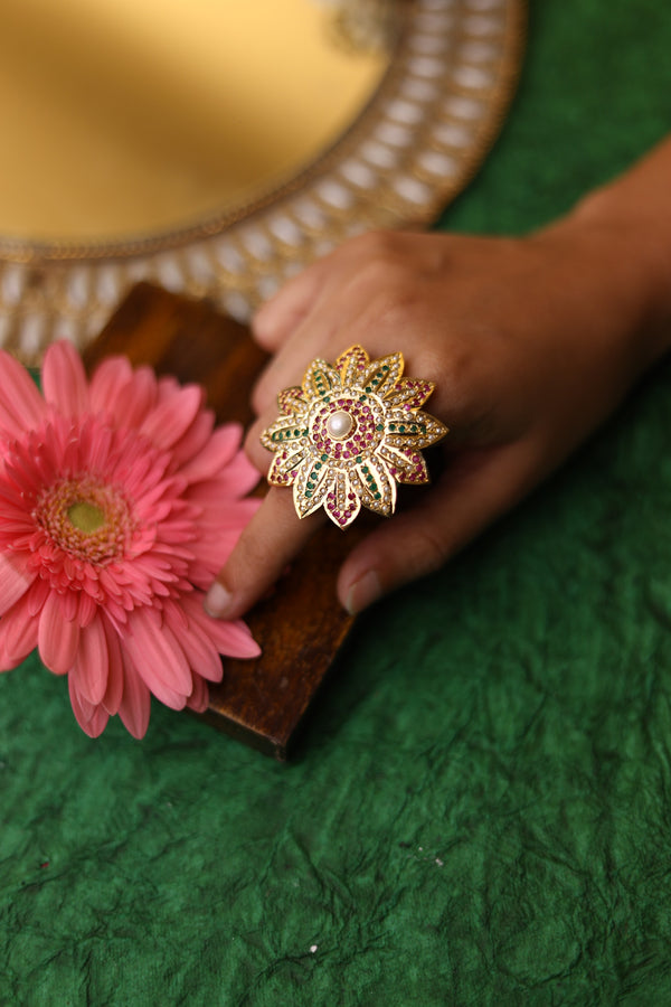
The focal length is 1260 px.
The pink flower petal @ column 158, row 658 lies at roughly 0.34 meters from the camera.
The camera is separated from the gerbera flower center @ column 85, row 518 by 0.36 meters.
The estimated depth of the wooden block @ column 312, row 575 from the camera is 0.39 meters.
Taking depth into account, the wooden block @ column 312, row 575 and the multicolored jadau ring @ column 352, row 435 are 0.06 meters apart.
